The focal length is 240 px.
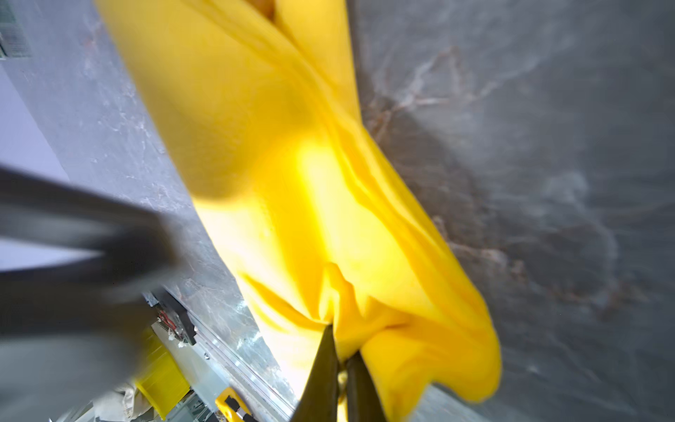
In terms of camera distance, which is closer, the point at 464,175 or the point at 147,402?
the point at 464,175

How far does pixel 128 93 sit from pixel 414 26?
16.1 centimetres

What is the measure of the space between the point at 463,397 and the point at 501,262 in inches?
2.07

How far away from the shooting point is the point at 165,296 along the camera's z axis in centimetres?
32.4

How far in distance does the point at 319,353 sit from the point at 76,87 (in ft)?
0.847

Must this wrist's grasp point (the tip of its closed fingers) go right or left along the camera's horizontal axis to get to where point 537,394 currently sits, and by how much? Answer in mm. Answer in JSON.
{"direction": "right", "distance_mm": 52}

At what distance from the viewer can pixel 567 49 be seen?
0.116ft

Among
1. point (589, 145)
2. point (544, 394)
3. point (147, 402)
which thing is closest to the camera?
point (589, 145)

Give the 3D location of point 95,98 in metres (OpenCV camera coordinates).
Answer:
(-0.174, -0.069, 0.167)

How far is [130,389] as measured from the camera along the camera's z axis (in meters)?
0.584

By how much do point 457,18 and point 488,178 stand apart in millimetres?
28

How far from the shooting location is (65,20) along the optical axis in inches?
5.53

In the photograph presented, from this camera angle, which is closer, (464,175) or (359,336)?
(464,175)

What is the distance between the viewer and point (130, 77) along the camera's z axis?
0.122 m

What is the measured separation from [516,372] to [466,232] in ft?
0.132

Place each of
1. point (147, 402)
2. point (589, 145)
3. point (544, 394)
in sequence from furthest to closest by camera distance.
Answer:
1. point (147, 402)
2. point (544, 394)
3. point (589, 145)

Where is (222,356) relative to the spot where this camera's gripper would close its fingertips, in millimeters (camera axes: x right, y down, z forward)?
(-139, 118, 183)

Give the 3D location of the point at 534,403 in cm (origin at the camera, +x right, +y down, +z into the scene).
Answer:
(5.2, 5.0, 6.4)

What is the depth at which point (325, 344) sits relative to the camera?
7.5 centimetres

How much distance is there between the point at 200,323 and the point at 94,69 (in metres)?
0.247

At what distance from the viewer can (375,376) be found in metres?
0.065

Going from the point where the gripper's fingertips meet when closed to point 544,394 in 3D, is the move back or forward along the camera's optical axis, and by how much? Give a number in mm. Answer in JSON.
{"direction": "back", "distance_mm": 34}

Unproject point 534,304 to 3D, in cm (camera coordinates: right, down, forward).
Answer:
(4.3, 2.1, 5.3)

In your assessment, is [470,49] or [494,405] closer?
[470,49]

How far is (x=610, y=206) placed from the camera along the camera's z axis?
0.040 m

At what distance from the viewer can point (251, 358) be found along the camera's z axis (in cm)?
20.9

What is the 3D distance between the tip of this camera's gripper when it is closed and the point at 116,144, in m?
0.217
